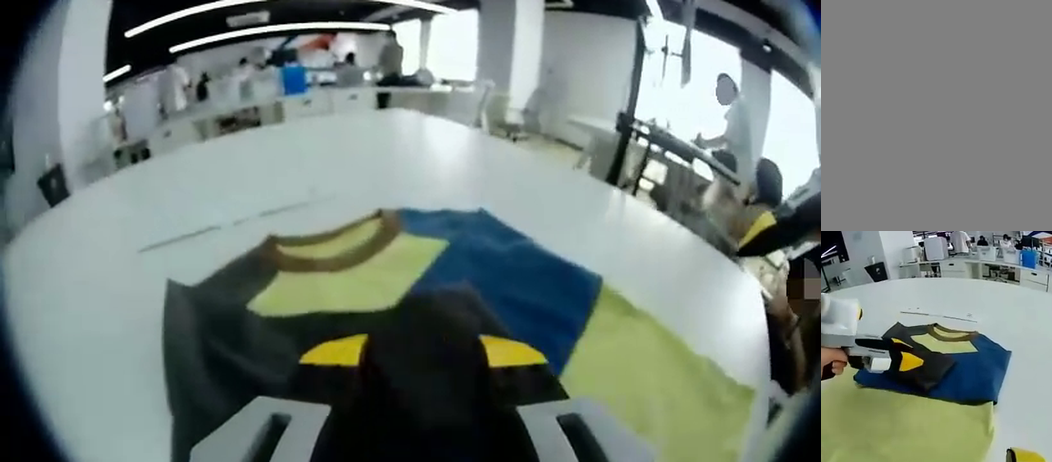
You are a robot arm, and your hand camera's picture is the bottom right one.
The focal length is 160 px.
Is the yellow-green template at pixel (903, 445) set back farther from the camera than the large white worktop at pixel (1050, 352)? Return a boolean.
false

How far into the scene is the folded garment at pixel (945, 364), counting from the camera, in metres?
0.334

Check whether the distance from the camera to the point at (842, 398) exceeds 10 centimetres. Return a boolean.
true

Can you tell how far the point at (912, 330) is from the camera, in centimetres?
46.9

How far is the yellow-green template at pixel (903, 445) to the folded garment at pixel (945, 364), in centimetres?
18.2

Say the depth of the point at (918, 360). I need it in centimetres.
29.1

